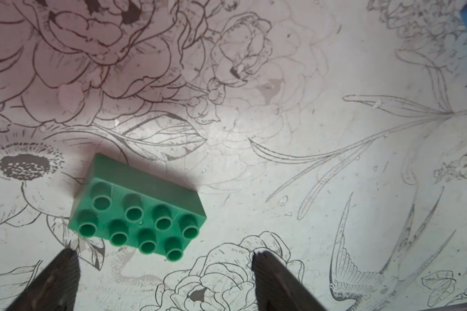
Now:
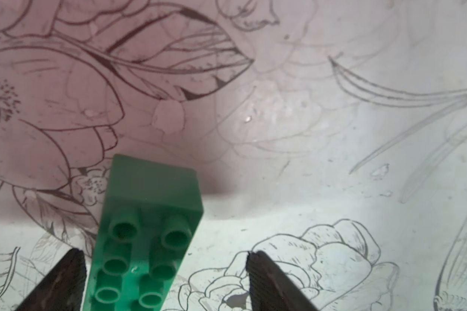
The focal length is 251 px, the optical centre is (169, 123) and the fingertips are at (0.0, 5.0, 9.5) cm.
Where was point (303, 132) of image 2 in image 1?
[236, 177]
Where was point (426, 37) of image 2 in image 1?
[298, 128]
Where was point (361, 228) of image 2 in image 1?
[276, 237]
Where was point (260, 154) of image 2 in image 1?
[212, 191]
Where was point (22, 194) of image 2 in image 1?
[53, 220]
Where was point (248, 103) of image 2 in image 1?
[204, 162]
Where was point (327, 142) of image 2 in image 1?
[250, 183]
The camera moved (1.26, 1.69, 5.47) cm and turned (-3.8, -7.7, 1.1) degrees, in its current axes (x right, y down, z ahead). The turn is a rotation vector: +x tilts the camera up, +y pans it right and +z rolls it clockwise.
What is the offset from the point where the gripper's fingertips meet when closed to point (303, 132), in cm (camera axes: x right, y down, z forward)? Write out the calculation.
In image 1: (236, 177)
Lens distortion: small
Corrected for the turn = (236, 177) rotated by (3.8, 7.7, -1.1) degrees = (274, 160)
Parallax in x = 274 - 303 = -29 px
Pixels from centre = 274 - 169 = 105 px
Depth = (focal length · move right - pixels from centre · move ahead) / parallax = (251 · 1.26 - 105 · 5.47) / (-29) = (316.26 - 574.35) / (-29) = -258.09 / (-29) = 8.9 cm
Right of the camera = (x - centre x) · depth / focal length = (303 - 169) · 8.9 / 251 = 4.8 cm
Down from the camera = (y - centre y) · depth / focal length = (132 - 123) · 8.9 / 251 = 0.3 cm
Offset = (right, down, depth) - fingertips = (4.8, 0.3, 8.9) - (0.0, 5.0, 9.5) = (4.8, -4.7, -0.6) cm
Is that point where the fingertips would close? no
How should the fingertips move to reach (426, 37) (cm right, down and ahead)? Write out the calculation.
In image 1: (298, 128)
Lens distortion: small
Corrected for the turn = (298, 128) rotated by (3.8, 7.7, -1.1) degrees = (344, 108)
Parallax in x = 344 - 426 = -82 px
Pixels from centre = 344 - 169 = 175 px
Depth = (focal length · move right - pixels from centre · move ahead) / parallax = (251 · 1.26 - 175 · 5.47) / (-82) = (316.26 - 957.25) / (-82) = -640.99 / (-82) = 7.8 cm
Right of the camera ≈ 8.1 cm
Down from the camera ≈ -2.5 cm
Offset = (right, down, depth) - fingertips = (8.1, -2.5, 7.8) - (0.0, 5.0, 9.5) = (8.1, -7.5, -1.7) cm
Is that point where the fingertips would close? no
